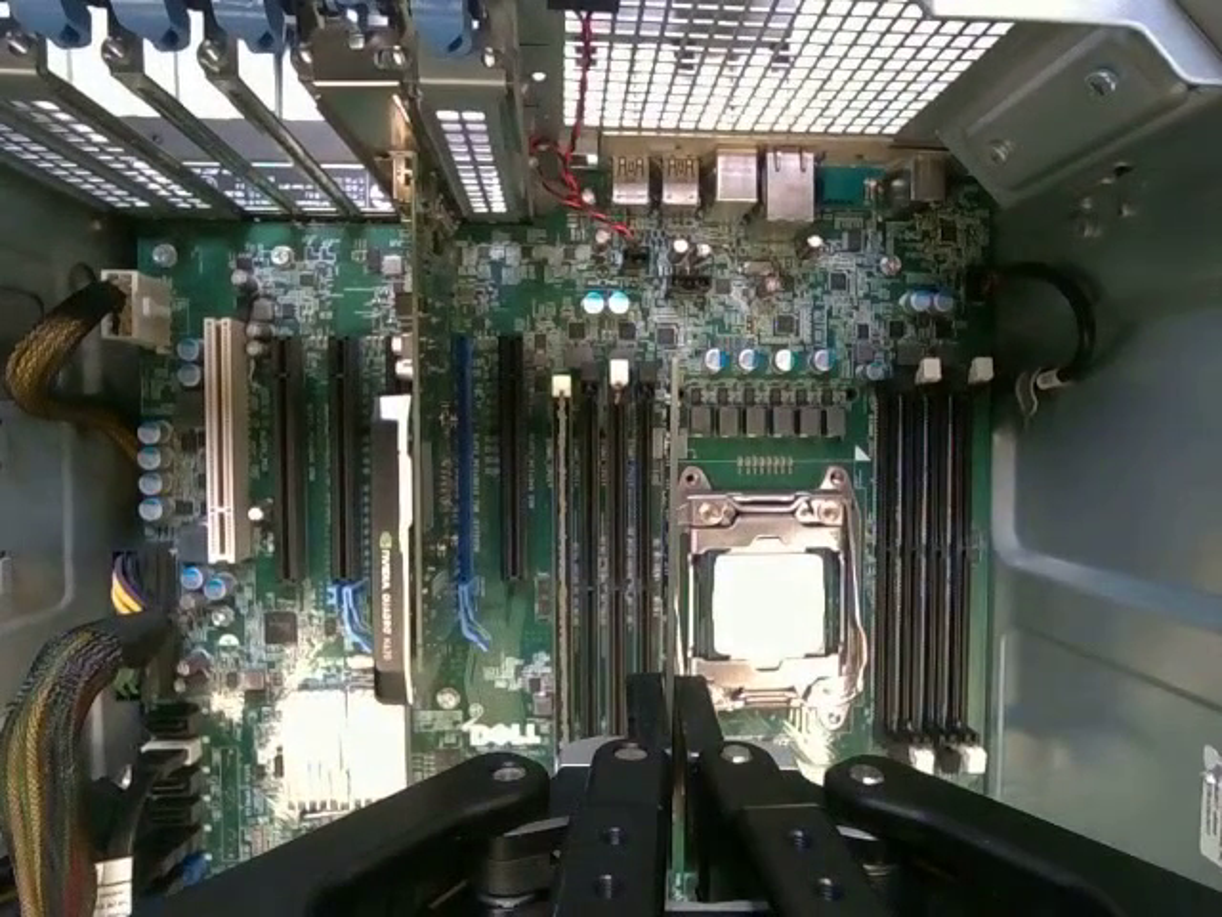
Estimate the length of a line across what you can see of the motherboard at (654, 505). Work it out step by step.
Real size: about 30.9 cm
Endpoints: (171, 549), (987, 476)
Size in pixels = sqrt((987 - 171)^2 + (549 - 476)^2) = 819 px
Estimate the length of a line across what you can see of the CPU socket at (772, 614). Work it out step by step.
Real size: about 8.3 cm
Endpoints: (768, 492), (776, 708)
Size in pixels = sqrt((776 - 768)^2 + (708 - 492)^2) = 216 px
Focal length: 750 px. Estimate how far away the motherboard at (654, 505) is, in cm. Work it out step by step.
Depth = focal length * real size / size in pixels = 750 * 30.9 / 819 = 28.3 cm
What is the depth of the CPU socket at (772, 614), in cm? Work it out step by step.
Depth = focal length * real size / size in pixels = 750 * 8.3 / 216 = 28.8 cm
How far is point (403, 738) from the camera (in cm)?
27.3
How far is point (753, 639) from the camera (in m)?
0.283
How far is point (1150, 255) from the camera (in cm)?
21.2
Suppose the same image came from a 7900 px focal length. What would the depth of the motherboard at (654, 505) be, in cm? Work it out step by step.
Depth = focal length * real size / size in pixels = 7900 * 30.9 / 819 = 298.1 cm
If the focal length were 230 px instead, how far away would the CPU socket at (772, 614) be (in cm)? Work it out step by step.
Depth = focal length * real size / size in pixels = 230 * 8.3 / 216 = 8.8 cm
